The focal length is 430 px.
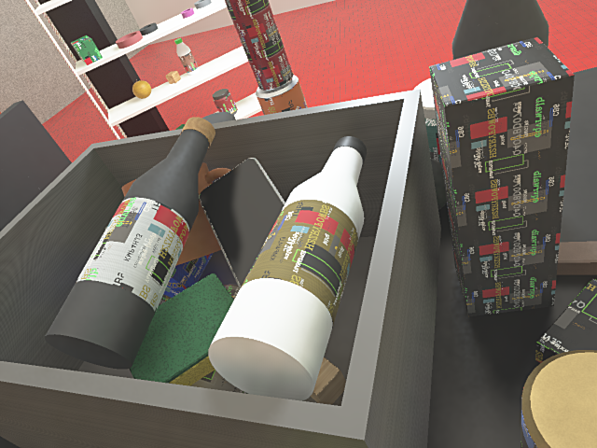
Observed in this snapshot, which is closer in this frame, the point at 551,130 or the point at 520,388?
the point at 551,130

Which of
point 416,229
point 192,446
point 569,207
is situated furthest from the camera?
point 569,207

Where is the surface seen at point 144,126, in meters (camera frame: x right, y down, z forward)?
(-0.790, -0.499, 2.215)

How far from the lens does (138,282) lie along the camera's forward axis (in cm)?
30.6

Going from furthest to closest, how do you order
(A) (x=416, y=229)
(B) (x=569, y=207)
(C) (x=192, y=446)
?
(B) (x=569, y=207)
(A) (x=416, y=229)
(C) (x=192, y=446)

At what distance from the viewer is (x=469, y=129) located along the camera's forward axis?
0.269 m

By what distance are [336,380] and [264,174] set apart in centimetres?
19.2

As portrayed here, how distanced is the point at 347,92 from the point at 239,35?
178.6cm

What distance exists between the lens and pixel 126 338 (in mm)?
290

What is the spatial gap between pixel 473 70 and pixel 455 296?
0.217 meters

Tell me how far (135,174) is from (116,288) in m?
0.278

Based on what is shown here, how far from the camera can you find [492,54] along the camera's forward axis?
11.35 inches

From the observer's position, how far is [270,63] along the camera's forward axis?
0.581 metres

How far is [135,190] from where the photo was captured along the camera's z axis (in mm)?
347

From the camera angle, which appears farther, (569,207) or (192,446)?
(569,207)

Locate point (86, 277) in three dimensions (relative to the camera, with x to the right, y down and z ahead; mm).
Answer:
(-148, 37, 301)

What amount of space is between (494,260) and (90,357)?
1.029 feet

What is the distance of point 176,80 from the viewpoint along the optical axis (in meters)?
1.823

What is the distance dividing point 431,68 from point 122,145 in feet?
1.201

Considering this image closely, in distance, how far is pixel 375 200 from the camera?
0.465 meters

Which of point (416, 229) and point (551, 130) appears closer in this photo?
point (551, 130)

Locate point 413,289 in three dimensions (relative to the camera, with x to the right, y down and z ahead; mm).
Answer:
(80, 46, 301)

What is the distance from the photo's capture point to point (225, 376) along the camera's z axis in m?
0.247
